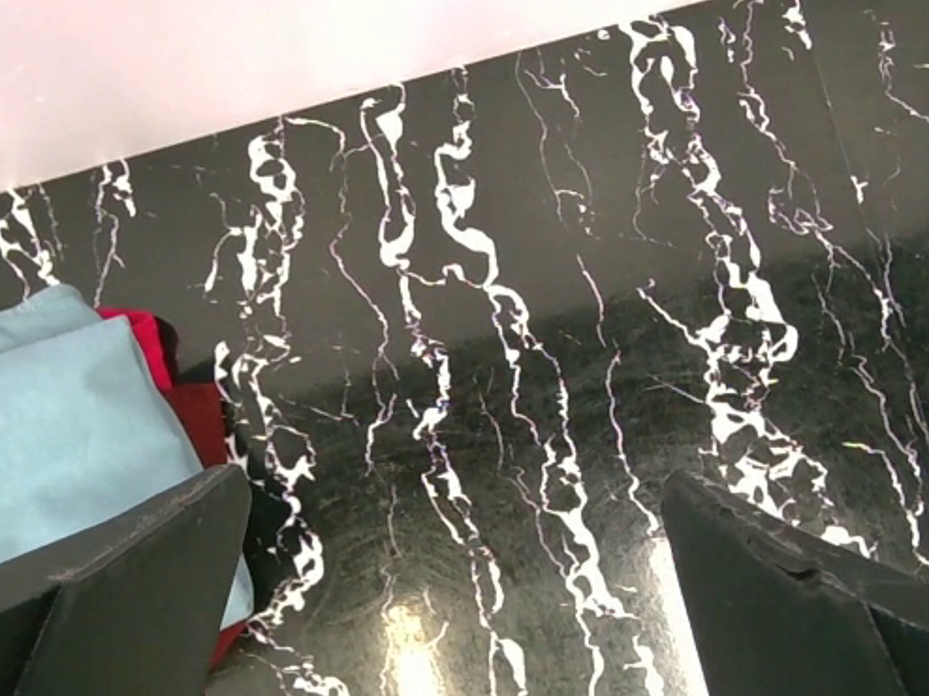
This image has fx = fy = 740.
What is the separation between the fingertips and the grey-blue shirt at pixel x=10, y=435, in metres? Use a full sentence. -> The grey-blue shirt at pixel x=10, y=435 sits 0.282m from the gripper's fingertips.
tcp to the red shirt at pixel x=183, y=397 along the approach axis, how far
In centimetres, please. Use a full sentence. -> The fingertips would draw even with the red shirt at pixel x=183, y=397 after a forward move of 18.1cm.
